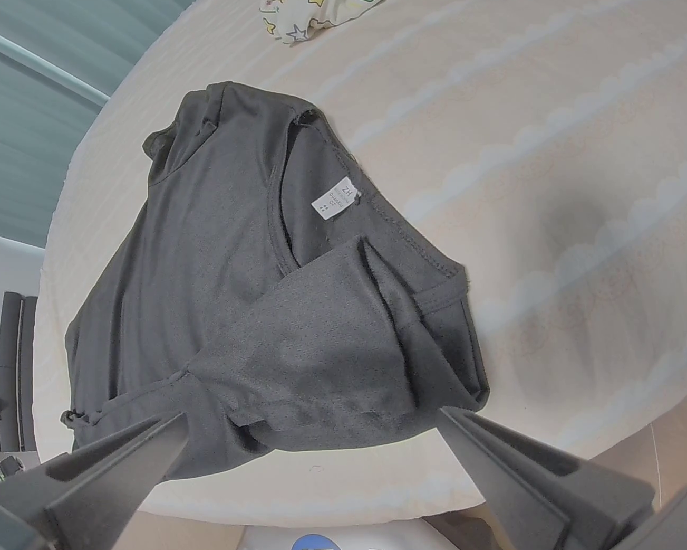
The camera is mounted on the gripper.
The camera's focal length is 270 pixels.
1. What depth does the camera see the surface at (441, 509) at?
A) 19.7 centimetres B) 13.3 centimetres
B
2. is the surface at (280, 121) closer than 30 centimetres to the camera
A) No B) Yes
B
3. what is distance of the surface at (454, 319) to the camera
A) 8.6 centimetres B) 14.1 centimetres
B
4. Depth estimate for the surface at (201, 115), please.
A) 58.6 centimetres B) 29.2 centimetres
B
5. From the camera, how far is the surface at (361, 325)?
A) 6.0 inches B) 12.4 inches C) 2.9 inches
A
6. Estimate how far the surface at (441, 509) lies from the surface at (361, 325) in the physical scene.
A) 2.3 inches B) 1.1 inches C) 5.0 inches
C
